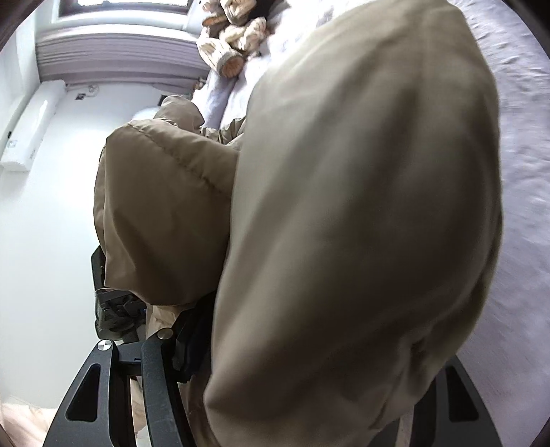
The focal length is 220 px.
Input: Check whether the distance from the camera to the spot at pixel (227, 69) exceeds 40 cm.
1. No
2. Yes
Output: 2. Yes
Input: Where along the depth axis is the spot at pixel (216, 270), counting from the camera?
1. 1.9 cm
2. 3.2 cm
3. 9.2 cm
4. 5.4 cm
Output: 3. 9.2 cm
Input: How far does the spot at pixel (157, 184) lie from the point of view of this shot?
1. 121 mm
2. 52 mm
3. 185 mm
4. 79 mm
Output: 4. 79 mm
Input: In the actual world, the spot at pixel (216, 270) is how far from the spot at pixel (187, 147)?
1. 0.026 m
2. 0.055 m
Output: 2. 0.055 m
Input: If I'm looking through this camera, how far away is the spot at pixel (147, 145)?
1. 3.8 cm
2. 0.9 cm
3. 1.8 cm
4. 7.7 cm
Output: 4. 7.7 cm
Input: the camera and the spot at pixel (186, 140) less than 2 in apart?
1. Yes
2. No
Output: 2. No
